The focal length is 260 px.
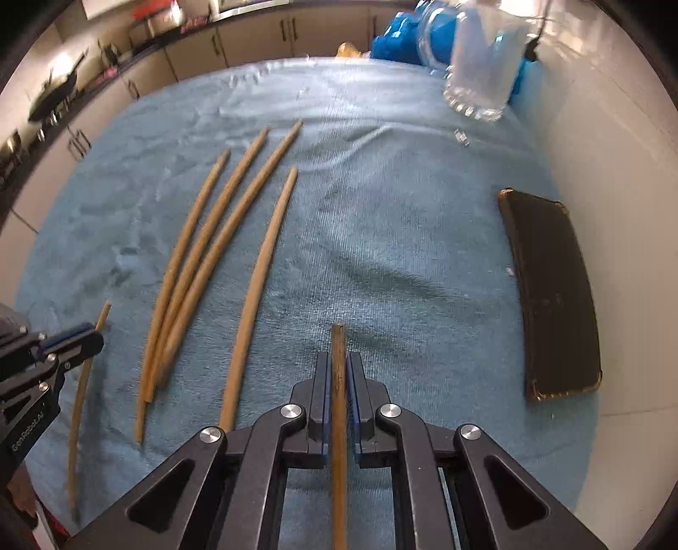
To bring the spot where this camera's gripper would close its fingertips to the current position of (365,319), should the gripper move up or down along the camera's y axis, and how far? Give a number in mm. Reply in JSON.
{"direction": "up", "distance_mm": 21}

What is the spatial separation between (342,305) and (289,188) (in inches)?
3.70

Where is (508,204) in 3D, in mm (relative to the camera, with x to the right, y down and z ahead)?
(135, -69, 161)

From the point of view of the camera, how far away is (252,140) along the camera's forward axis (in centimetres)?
20.4

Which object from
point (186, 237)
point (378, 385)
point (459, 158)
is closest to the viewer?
point (378, 385)

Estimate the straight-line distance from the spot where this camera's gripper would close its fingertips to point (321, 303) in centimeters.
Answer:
3.6

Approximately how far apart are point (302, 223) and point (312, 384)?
109 millimetres

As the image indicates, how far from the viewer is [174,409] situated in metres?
0.125

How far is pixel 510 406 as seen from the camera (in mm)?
119

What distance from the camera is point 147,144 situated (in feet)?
0.745

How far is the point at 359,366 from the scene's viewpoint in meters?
0.107

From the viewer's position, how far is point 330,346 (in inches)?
5.39

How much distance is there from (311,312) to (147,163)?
0.261 meters

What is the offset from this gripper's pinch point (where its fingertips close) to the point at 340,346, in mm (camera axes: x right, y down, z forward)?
(2, -8, 5)

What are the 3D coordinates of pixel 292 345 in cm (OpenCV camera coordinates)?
(-2.3, 2.9, 13.9)

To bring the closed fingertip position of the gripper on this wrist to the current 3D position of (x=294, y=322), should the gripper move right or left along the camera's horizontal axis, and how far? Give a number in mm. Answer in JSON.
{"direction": "left", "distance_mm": 23}

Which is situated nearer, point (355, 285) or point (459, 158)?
point (355, 285)

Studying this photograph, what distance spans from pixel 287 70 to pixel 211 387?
402 mm

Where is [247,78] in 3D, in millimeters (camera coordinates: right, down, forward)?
(-129, -319, 271)

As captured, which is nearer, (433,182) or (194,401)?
(194,401)

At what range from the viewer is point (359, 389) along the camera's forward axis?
9.1 cm

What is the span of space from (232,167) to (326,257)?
123 millimetres

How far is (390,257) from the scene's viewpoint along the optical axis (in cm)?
15.6

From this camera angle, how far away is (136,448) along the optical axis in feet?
0.369

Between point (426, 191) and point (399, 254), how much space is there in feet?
0.200

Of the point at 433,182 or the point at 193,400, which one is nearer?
the point at 193,400

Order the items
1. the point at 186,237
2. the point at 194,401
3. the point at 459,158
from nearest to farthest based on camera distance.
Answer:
the point at 194,401 → the point at 186,237 → the point at 459,158
